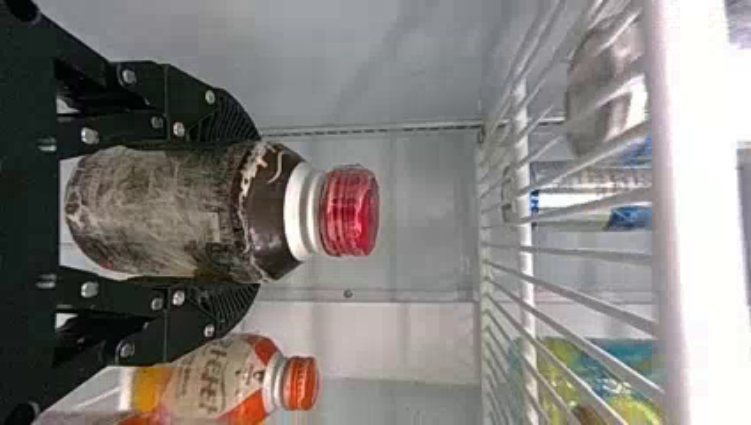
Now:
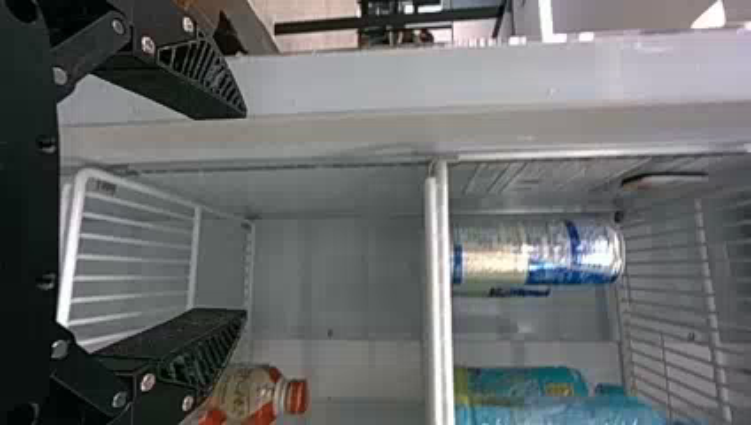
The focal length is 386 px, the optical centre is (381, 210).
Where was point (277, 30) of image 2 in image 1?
out of view
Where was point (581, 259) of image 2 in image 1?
out of view
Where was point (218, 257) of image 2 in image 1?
hidden
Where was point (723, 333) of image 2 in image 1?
out of view
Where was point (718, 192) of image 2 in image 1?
out of view
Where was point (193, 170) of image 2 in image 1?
out of view
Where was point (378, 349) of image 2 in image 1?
[413, 315]
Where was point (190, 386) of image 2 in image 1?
on the gripper
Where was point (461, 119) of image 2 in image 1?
out of view
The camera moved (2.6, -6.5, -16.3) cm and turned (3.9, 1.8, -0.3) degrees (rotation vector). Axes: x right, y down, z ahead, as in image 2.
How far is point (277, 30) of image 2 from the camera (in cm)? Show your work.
In image 1: out of view, so can't triangulate
Depth by eye ≈ 135.8 cm
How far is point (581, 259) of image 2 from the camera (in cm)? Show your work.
In image 1: out of view, so can't triangulate
Depth by eye ≈ 27.8 cm
